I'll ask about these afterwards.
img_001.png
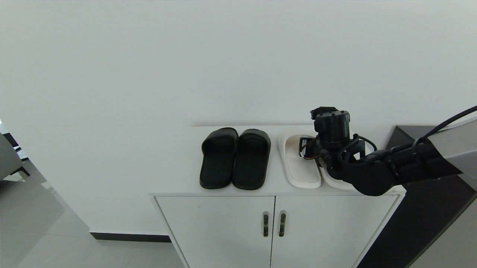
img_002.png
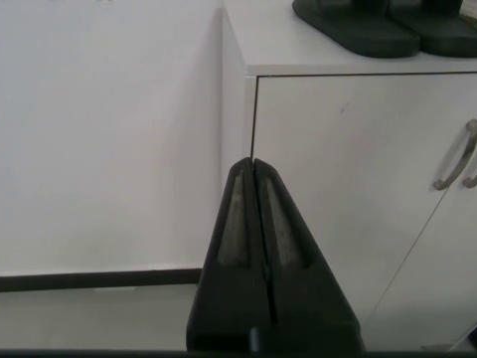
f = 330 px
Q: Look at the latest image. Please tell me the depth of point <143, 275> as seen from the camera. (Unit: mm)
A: 719 mm
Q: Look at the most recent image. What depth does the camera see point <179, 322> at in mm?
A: 695 mm
